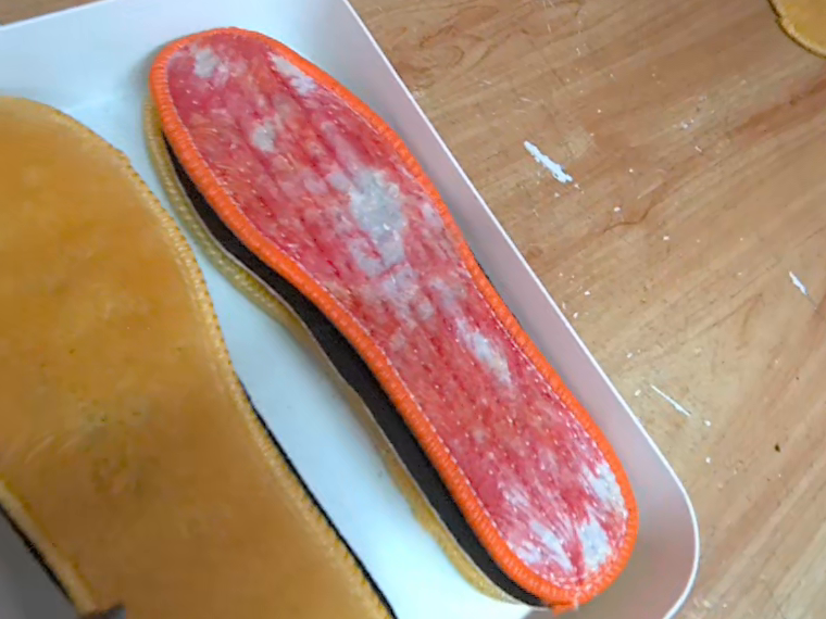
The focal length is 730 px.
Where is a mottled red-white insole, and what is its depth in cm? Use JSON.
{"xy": [303, 173], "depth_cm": 26.8}
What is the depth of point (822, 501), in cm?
31.3
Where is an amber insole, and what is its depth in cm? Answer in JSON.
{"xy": [50, 336], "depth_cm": 20.7}
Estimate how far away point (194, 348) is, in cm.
21.8
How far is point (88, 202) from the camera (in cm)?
22.8
